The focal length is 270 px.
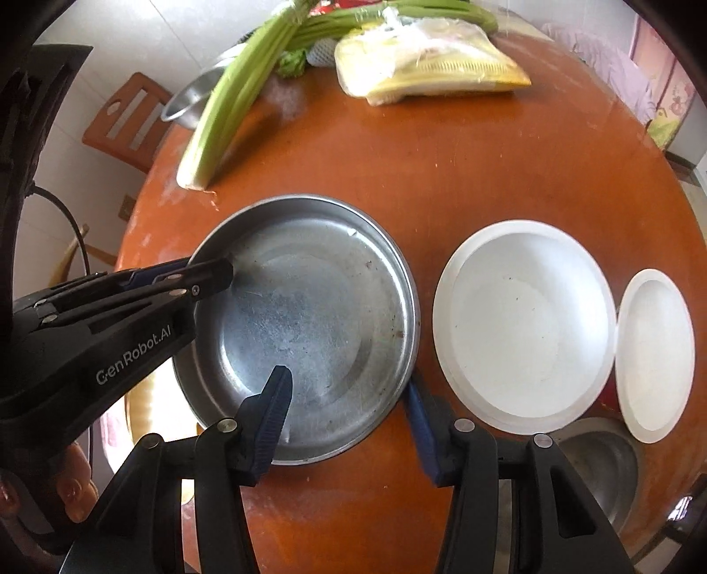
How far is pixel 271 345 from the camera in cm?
13.8

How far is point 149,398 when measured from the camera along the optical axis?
0.185m

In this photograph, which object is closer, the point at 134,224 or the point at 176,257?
the point at 176,257

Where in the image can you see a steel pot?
(597,459)

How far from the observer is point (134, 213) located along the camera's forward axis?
12.33 inches

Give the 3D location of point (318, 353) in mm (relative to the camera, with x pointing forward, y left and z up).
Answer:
(133, 15, -25)

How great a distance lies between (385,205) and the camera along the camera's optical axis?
7.92 inches

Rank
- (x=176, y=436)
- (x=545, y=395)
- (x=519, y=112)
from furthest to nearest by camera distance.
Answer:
1. (x=519, y=112)
2. (x=176, y=436)
3. (x=545, y=395)

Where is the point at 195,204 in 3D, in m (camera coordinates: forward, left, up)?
(0.264, 0.177, 0.113)

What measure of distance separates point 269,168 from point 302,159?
3.6 centimetres

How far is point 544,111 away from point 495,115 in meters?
0.078

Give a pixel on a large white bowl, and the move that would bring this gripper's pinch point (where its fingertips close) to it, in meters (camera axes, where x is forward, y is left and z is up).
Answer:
(522, 327), offset (0.019, -0.109, 0.020)

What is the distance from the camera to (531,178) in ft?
0.583

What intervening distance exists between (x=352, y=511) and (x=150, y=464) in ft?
0.481

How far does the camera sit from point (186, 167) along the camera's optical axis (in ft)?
0.761

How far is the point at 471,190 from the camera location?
0.188 meters

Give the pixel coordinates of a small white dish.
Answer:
(654, 353)

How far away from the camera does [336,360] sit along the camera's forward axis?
13.1 centimetres

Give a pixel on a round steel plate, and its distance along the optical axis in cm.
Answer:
(309, 318), 13.8 cm

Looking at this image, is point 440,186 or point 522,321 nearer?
point 522,321

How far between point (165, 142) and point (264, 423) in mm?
537
